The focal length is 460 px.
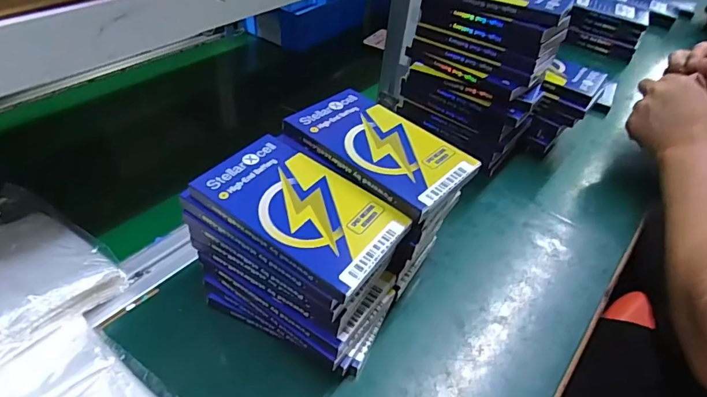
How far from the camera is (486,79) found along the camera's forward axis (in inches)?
18.24

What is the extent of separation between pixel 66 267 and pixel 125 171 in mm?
403

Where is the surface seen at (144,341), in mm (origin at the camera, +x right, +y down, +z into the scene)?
(-160, 109, 350)

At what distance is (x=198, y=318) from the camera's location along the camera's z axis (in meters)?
0.370

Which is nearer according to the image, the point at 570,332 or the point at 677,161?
the point at 570,332

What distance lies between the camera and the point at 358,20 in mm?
840

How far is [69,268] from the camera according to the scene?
351mm

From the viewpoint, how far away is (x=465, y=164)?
0.339 m

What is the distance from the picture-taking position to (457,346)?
1.226 feet

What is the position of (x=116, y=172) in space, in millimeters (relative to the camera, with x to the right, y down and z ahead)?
(-363, -39, 704)

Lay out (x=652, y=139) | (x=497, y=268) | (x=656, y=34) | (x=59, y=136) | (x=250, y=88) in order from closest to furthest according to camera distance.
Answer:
1. (x=497, y=268)
2. (x=652, y=139)
3. (x=59, y=136)
4. (x=250, y=88)
5. (x=656, y=34)

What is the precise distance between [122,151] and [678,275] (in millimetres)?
717

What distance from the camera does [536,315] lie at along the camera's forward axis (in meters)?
0.400

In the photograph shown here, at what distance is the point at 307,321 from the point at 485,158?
0.974 ft

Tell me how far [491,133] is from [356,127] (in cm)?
20.3

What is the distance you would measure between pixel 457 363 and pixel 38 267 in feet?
1.078

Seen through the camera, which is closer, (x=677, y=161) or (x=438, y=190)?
(x=438, y=190)

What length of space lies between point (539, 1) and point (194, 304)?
424 mm

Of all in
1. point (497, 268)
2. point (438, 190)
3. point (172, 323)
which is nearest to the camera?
point (438, 190)

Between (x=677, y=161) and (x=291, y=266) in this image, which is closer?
(x=291, y=266)

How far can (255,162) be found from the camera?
331 mm

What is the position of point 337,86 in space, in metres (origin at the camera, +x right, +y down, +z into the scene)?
(-0.033, -0.230, 0.944)

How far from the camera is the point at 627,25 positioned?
0.781 m
